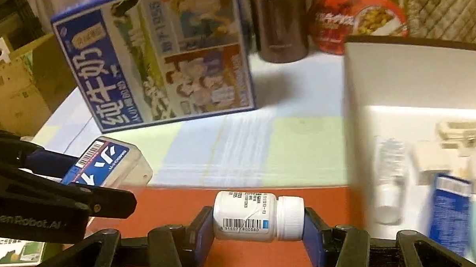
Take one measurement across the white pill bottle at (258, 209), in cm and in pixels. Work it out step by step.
Actual size: about 2.2 cm
Edges: (257, 240), (259, 192)
Apparent size = sqrt((259 - 257)^2 + (240 - 192)^2) = 48 px
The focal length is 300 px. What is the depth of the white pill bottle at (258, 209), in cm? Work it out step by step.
Depth = focal length * actual size / apparent size = 300 * 2.2 / 48 = 13.8 cm
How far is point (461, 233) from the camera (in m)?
0.189
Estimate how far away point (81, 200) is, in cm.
12.4
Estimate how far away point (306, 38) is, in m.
0.570
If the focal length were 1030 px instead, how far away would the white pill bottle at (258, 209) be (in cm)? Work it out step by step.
Depth = focal length * actual size / apparent size = 1030 * 2.2 / 48 = 47.2 cm
